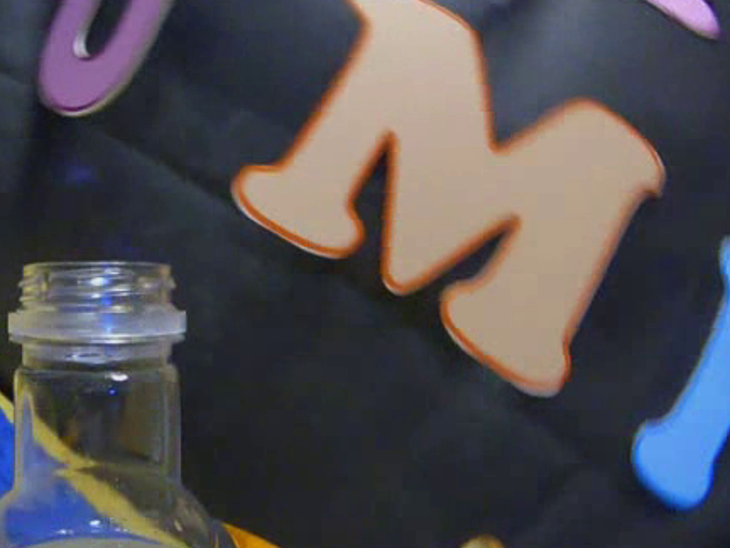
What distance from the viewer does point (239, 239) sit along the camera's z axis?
55.6 cm

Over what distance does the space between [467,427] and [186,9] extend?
614 mm

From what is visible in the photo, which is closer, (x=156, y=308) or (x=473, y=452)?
(x=156, y=308)

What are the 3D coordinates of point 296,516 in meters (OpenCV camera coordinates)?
(-0.052, 0.293, 0.532)

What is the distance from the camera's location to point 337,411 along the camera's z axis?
0.540m

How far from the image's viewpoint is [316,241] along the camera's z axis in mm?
551

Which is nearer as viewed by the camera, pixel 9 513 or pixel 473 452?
pixel 9 513

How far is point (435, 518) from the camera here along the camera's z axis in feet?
1.744

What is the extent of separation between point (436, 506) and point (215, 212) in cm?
42.8

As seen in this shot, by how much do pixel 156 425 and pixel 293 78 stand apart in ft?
1.746

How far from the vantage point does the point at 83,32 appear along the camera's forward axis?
550mm

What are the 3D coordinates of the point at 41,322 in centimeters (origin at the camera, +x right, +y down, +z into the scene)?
(-7.1, 1.2, 10.3)

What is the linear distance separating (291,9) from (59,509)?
24.80 inches

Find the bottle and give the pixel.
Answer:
(95,531)

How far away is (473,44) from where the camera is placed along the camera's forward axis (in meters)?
0.579

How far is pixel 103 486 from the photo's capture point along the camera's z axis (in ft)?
0.346

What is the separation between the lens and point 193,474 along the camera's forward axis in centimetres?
53.7

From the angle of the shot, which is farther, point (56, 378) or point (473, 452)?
point (473, 452)
